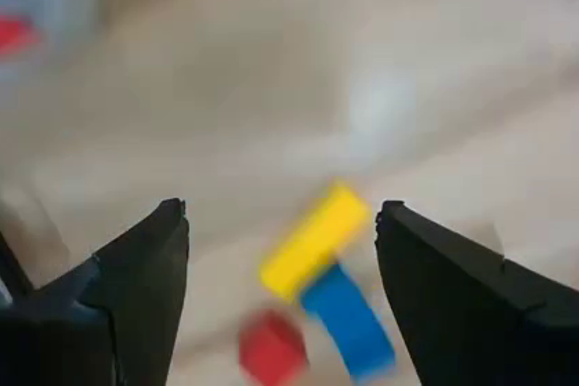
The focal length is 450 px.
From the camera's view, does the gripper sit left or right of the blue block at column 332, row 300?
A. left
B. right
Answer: A.
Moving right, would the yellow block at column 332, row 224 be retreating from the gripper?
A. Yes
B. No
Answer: A.
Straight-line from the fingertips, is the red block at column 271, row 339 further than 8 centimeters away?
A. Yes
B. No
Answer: A.
